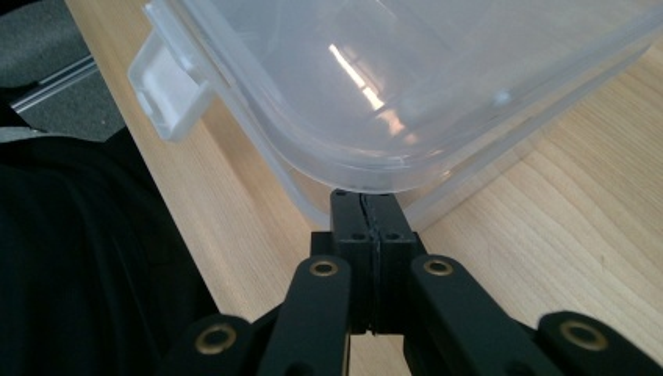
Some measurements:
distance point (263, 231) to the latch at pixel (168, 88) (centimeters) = 11
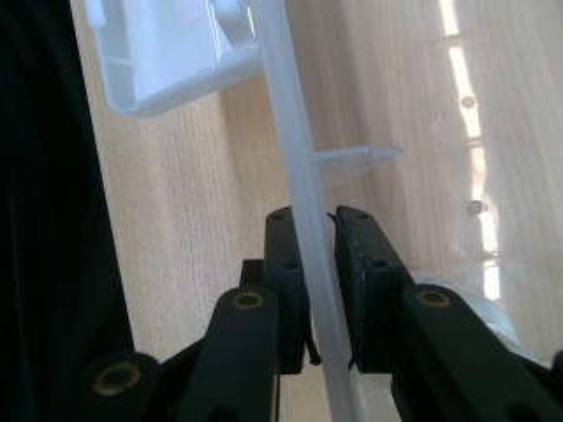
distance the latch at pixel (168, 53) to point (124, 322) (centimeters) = 18
